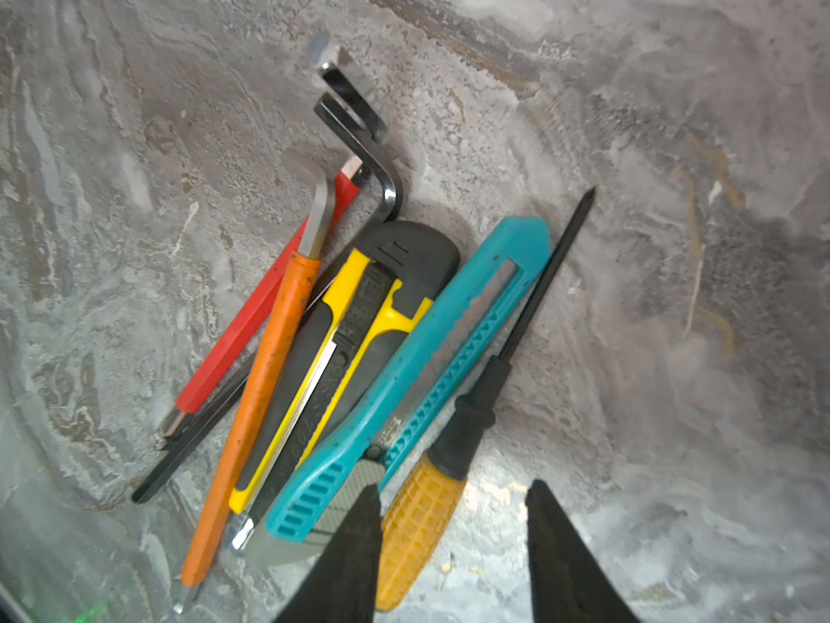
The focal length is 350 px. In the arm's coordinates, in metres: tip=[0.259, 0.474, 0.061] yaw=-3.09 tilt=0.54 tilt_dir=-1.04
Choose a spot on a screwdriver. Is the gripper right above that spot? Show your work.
Screwdriver: pixel (424, 507)
Spot straight below the gripper: (466, 456)
Offset right in the image ~ -0.015 m
Offset up in the image ~ -0.016 m
Image right, in the arm's axes = (cos(yaw), sin(yaw)) = (cos(-3.09), sin(-3.09)) = (-0.999, -0.052)
Image up, in the arm's axes = (-sin(yaw), cos(yaw)) = (0.052, -0.999)
Move = offset right * image right + offset up * image up = -0.015 * (-0.999, -0.052) + (-0.016) * (0.052, -0.999) = (0.014, 0.017) m
Goal = tip + move = (0.259, 0.474) + (0.014, 0.017) = (0.273, 0.491) m
Distance to move = sqrt(0.014**2 + 0.017**2) = 0.022 m
Lined up (within 0.02 m)? 0.022 >= 0.02, so no
